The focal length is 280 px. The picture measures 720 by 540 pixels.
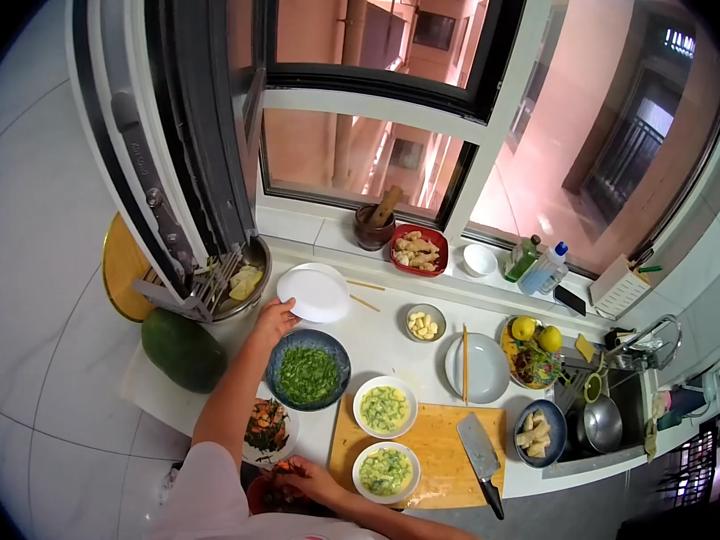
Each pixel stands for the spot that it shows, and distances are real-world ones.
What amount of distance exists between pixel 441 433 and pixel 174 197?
0.69 meters

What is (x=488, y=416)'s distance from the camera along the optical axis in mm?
603

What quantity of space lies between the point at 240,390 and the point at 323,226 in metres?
0.57

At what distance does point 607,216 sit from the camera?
3.973 ft

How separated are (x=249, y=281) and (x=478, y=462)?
0.76 metres

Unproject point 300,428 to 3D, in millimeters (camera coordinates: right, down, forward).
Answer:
(-136, 353, 536)

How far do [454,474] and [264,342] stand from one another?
1.770 ft

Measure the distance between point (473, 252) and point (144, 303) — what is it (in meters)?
0.91

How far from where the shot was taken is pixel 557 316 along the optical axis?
2.504 feet

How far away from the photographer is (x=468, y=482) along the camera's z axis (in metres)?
0.49

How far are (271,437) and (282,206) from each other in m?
0.69

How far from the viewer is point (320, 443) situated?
21.14 inches

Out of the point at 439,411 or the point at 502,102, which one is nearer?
the point at 502,102

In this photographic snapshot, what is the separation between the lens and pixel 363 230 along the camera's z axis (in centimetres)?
76.9

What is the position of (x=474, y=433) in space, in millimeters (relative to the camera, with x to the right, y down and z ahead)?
(291, 413, 570)

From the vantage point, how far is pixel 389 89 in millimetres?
538

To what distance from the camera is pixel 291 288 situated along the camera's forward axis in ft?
2.17

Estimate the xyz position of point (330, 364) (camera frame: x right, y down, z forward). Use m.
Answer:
(-0.072, 0.226, 0.635)

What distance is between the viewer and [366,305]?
2.611 feet
